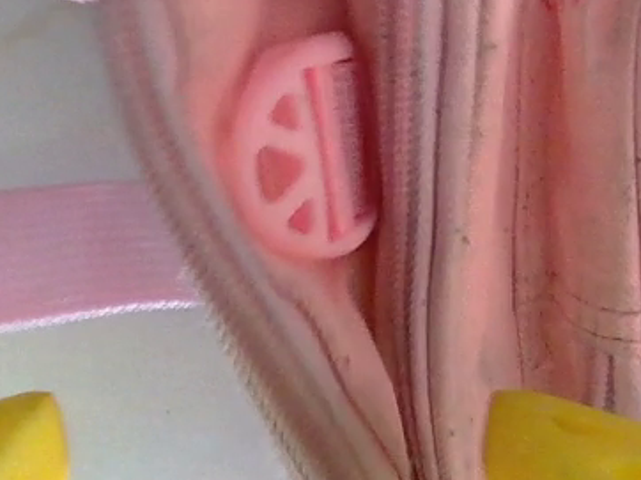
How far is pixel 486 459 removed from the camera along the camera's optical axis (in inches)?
3.91

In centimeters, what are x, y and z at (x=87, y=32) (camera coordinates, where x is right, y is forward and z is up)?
(-4.7, 13.3, 4.1)

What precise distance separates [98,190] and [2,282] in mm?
25

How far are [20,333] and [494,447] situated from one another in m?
0.091

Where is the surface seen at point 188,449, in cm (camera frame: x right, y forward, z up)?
(-3.1, 16.8, -4.9)

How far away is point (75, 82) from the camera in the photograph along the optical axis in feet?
0.435

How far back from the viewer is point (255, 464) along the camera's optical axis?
0.184m

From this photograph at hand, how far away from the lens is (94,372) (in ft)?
0.484

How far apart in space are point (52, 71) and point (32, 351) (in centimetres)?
5.6

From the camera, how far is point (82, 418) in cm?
14.7

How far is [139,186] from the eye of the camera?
145 millimetres

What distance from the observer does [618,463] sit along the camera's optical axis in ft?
0.249

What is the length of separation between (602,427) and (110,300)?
3.80 inches

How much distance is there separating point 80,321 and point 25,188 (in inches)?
1.22

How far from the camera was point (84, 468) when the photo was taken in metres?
0.150

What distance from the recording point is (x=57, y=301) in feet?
0.446

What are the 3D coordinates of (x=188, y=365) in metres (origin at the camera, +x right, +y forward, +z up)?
(-0.031, 0.164, -0.029)
